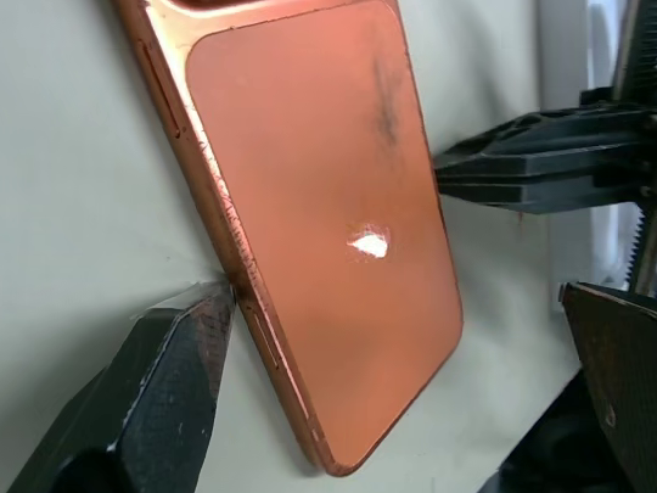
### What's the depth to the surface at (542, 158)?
5.5 in.

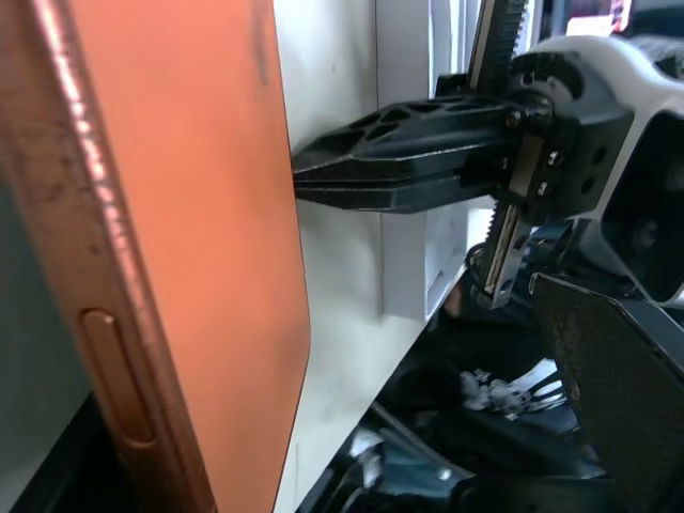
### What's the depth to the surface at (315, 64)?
5.3 in.

